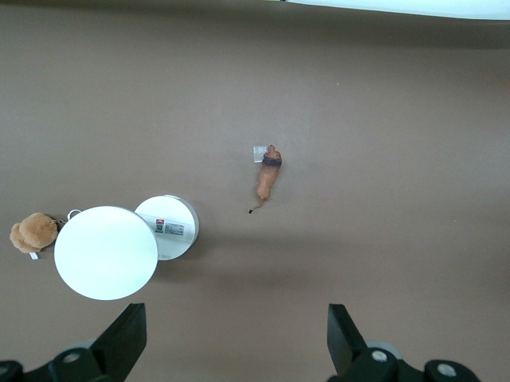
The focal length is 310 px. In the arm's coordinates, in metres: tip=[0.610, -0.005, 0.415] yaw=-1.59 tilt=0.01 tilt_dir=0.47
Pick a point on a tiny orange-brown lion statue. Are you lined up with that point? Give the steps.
Tiny orange-brown lion statue: at (272, 162)
Spot straight below the gripper: (253, 210)
Error right in the picture ≈ 0.033 m
Error up in the picture ≈ 0.087 m
Picture right, in the arm's axes = (cos(yaw), sin(yaw)) = (cos(-1.59), sin(-1.59)) = (-0.019, -1.000)
Picture up, in the arm's axes = (-sin(yaw), cos(yaw)) = (1.000, -0.019)
Move = error right × picture right + error up × picture up = 0.033 × (-0.019, -1.000) + 0.087 × (1.000, -0.019) = (0.086, -0.035) m
Target = tip + move = (0.610, -0.005) + (0.086, -0.035) = (0.696, -0.040) m
Length of the move = √(0.086² + (-0.035)²) = 0.093 m
Lined up (within 0.02 m)? 0.093 ≥ 0.02, so no
